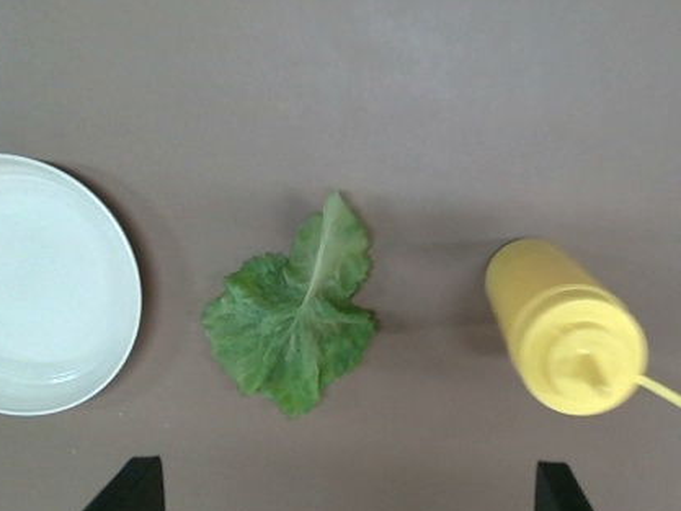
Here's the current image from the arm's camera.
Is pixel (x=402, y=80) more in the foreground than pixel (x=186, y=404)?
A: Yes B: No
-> A
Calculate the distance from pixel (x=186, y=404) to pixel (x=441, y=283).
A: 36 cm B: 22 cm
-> B
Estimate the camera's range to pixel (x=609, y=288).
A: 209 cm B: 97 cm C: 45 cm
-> C
